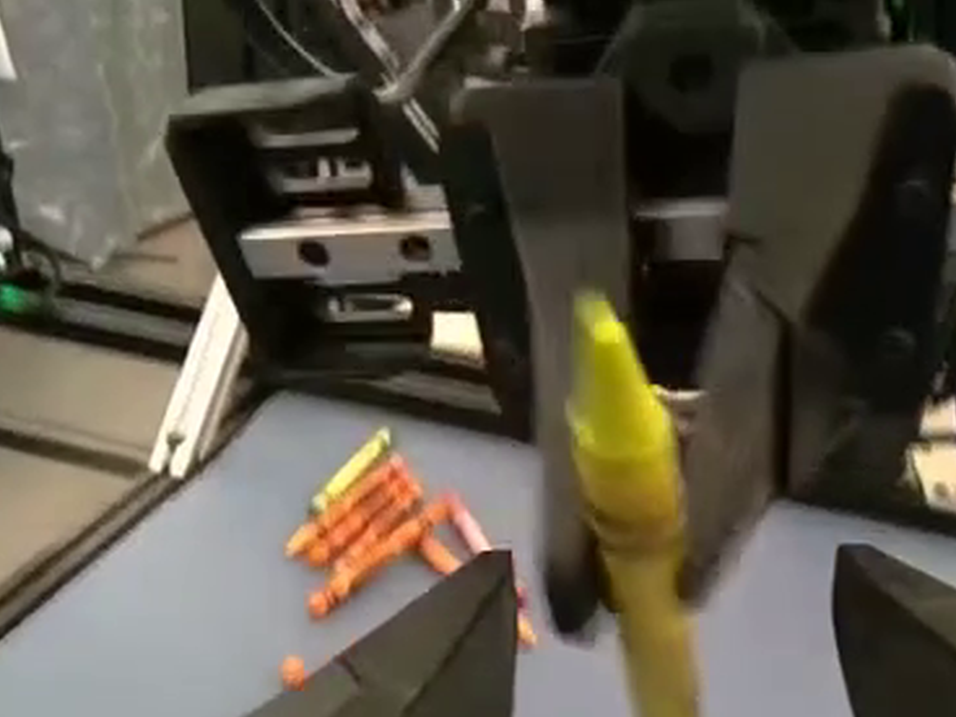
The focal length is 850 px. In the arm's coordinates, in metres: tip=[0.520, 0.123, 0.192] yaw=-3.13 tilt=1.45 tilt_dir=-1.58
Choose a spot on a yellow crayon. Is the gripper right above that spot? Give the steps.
Yellow crayon: at (635, 533)
Going straight down, the gripper lands at: (670, 596)
Error right in the image: about -0.008 m
Error up in the image: about -0.013 m, ignoring height (the point only appears above the landing spot because of the viewpoint)
Image right, in the arm's axes = (cos(yaw), sin(yaw)) = (cos(-3.13), sin(-3.13)) = (-1.000, -0.012)
Image up, in the arm's axes = (-sin(yaw), cos(yaw)) = (0.012, -1.000)
Move = error right * image right + error up * image up = -0.008 * (-1.000, -0.012) + (-0.013) * (0.012, -1.000) = (0.008, 0.013) m
Target = tip + move = (0.520, 0.123) + (0.008, 0.013) = (0.528, 0.136) m
Length of the move = sqrt(0.008^2 + 0.013^2) = 0.015 m
Lined up (within 0.02 m)? 0.015 < 0.02, so yes
